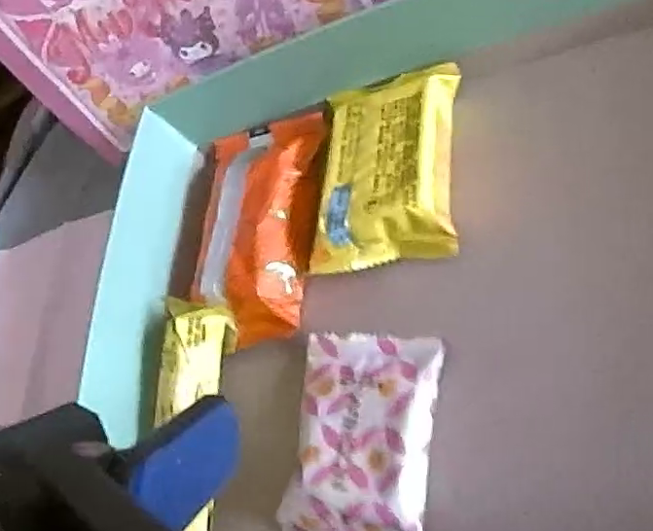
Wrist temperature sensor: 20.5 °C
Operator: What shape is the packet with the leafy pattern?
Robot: It is roughly rectangular, like a small pillow.
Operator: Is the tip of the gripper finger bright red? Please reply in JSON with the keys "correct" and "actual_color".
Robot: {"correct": false, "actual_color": "blue"}
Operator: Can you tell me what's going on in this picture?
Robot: Several wrapped packets in yellow, orange, and white with pink print lie inside a shallow box with mint-green sides. A black gripper with a blue tip reaches in from the lower left. Something with colorful cartoon artwork is visible at the top left.
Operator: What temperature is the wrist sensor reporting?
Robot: The wrist sensor reports 20.5 °C.
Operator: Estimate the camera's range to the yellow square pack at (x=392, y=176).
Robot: about 11.3 inches
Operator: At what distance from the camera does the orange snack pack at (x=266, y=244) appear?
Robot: about 12.3 inches
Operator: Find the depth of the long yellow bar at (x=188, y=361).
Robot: about 11.8 inches
